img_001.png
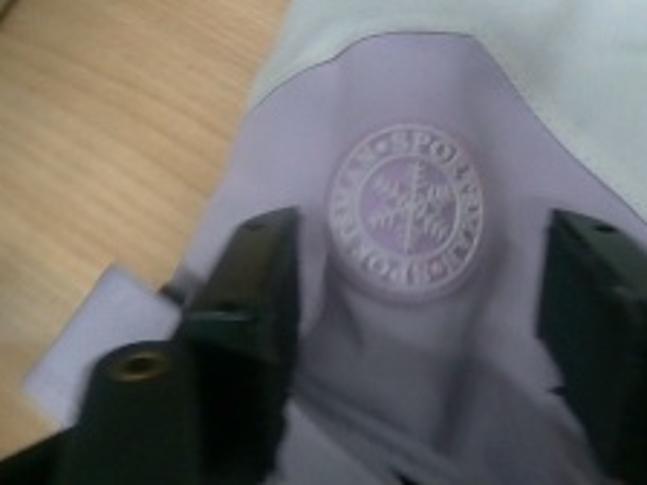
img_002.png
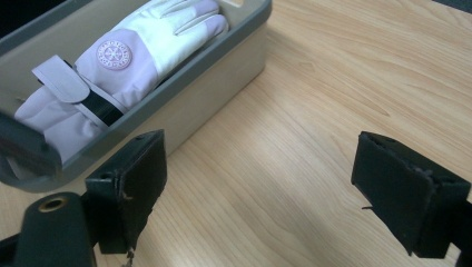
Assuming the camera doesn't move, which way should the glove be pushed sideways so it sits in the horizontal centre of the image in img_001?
left
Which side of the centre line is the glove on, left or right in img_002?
left
